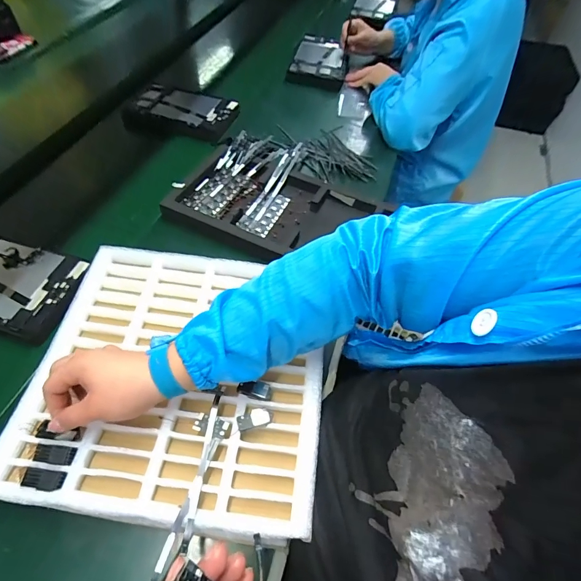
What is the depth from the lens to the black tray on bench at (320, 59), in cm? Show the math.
Edge pixels: (293, 57), (347, 69)
Real size across the line of sight ≈ 15.9 cm
Apparent size = √((347 − 293)² + (69 − 57)²) = 55 px
Focal length ≈ 350 px
Distance from the camera = focal length × real size ÷ apparent size = 350 × 15.9 ÷ 55 = 101.2 cm
